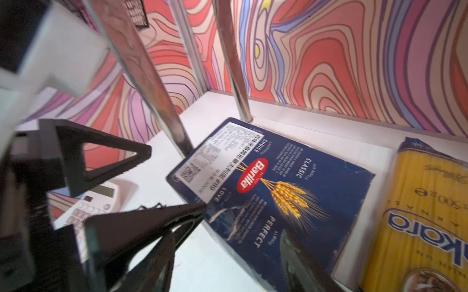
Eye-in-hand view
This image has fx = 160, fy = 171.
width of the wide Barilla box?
0.215 meters
